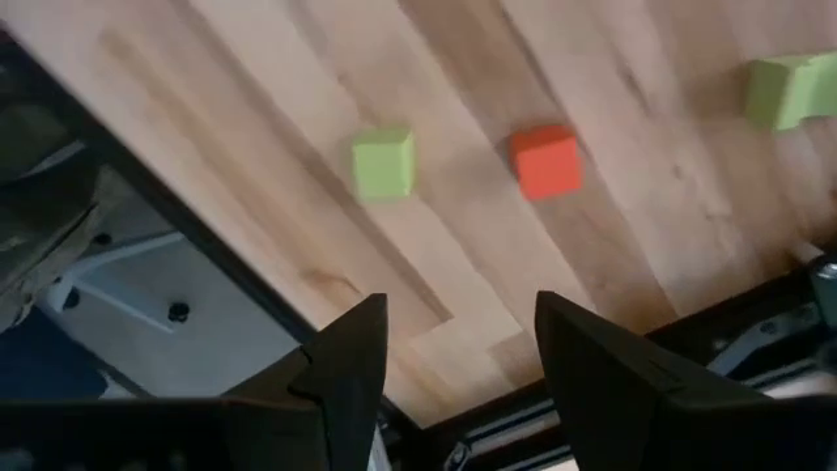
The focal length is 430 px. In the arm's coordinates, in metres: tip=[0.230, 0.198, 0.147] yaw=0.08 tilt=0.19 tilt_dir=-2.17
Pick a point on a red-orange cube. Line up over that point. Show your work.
Red-orange cube: at (546, 161)
Going straight down, the gripper lands at: (478, 139)
Gap right in the picture ≈ 0.035 m
Gap up in the picture ≈ -0.002 m
Picture right, in the arm's axes = (cos(yaw), sin(yaw)) = (cos(0.08), sin(0.08)) = (0.997, 0.080)
Picture up, in the arm's axes = (-sin(yaw), cos(yaw)) = (-0.080, 0.997)
Move = gap right × picture right + gap up × picture up = 0.035 × (0.997, 0.080) + (-0.002) × (-0.080, 0.997) = (0.035, 0.001) m
New position = tip + move = (0.230, 0.198) + (0.035, 0.001) = (0.265, 0.199) m
Length of the move = √(0.035² + 0.001²) = 0.035 m
Lined up already (within 0.02 m)? 0.035 ≥ 0.02, so no
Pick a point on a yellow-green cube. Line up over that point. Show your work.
Yellow-green cube: at (386, 162)
Going straight down, the gripper lands at: (478, 139)
Gap right in the picture ≈ -0.046 m
Gap up in the picture ≈ -0.004 m
Picture right, in the arm's axes = (cos(yaw), sin(yaw)) = (cos(0.08), sin(0.08)) = (0.997, 0.080)
Picture up, in the arm's axes = (-sin(yaw), cos(yaw)) = (-0.080, 0.997)
Move = gap right × picture right + gap up × picture up = -0.046 × (0.997, 0.080) + (-0.004) × (-0.080, 0.997) = (-0.046, -0.008) m
New position = tip + move = (0.230, 0.198) + (-0.046, -0.008) = (0.184, 0.190) m
Length of the move = √((-0.046)² + (-0.008)²) = 0.047 m
Lined up already (within 0.02 m)? 0.047 ≥ 0.02, so no
